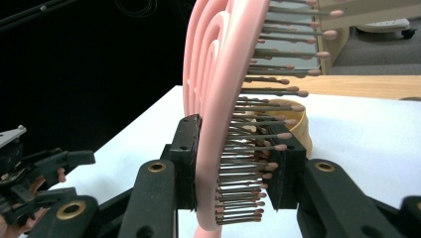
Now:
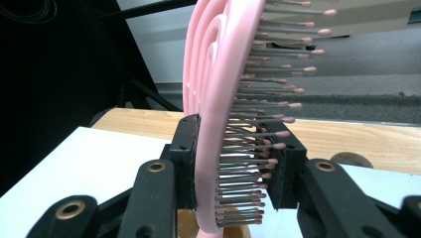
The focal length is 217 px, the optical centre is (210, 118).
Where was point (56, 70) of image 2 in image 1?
[152, 55]
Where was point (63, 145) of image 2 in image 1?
[165, 96]
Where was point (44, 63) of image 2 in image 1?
[144, 49]
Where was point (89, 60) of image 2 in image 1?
[176, 47]
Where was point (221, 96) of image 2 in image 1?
moved
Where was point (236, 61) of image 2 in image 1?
moved
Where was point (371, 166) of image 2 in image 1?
out of view
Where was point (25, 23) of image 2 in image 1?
[135, 17]
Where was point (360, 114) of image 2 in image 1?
out of view
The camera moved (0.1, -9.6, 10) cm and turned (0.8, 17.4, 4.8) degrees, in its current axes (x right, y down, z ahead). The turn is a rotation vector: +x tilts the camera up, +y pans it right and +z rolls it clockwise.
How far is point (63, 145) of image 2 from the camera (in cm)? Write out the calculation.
Match in image 1: (165, 96)
Lens distortion: small
Without the rotation = (165, 96) rotated by (-0.8, -17.4, -4.8) degrees = (87, 104)
Disparity in y = 104 − 145 = -41 px
Pixels from centre = 104 − 118 = -14 px
Depth = (focal length × move down − pixels from centre × move ahead) / disparity = (217 × (-9.6) − (-14) × 10) / (-41) = (-2083.2 − (-140)) / (-41) = -1943.2 / (-41) = 47.4 cm
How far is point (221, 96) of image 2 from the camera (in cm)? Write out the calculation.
Match in image 1: it moved, so can't triangulate
Depth ≈ 5.8 cm
